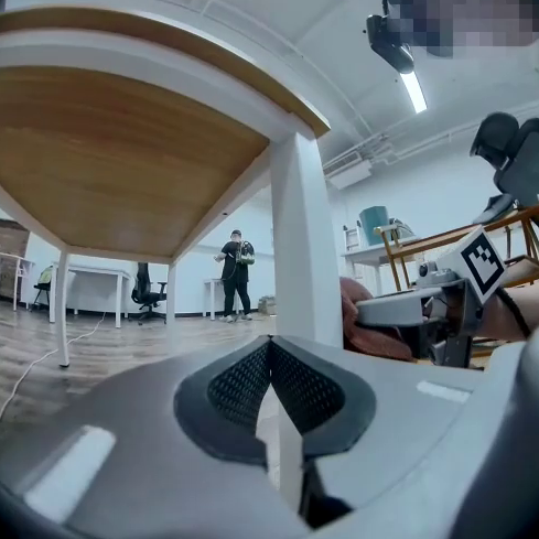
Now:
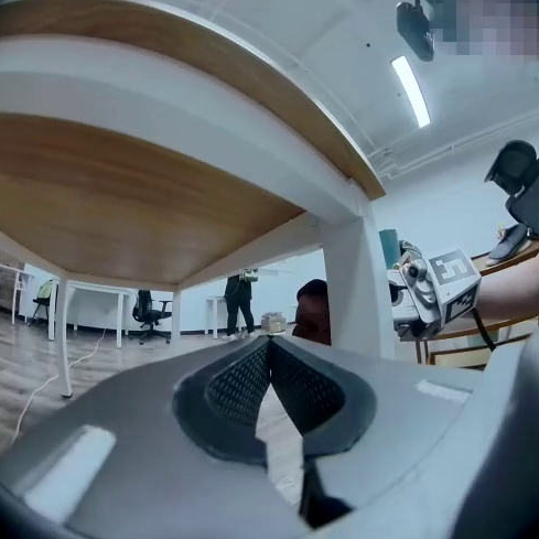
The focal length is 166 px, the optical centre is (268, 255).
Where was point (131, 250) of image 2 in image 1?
[128, 206]
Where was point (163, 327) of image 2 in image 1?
[162, 309]
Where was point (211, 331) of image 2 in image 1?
[208, 313]
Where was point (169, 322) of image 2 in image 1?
[166, 301]
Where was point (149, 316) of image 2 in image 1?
[147, 298]
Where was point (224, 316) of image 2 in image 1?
[221, 299]
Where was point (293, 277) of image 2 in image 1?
hidden
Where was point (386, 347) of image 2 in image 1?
[315, 221]
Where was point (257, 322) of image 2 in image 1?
[254, 305]
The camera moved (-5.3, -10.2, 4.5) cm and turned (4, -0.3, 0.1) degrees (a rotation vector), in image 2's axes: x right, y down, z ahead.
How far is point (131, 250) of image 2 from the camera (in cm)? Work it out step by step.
Same point in image 1: (128, 206)
Lens distortion: too large to triangulate
Estimated depth ≈ 35.1 cm
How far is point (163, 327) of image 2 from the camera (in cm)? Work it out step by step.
Same point in image 1: (162, 309)
Lens distortion: too large to triangulate
Estimated depth ≈ 252.9 cm
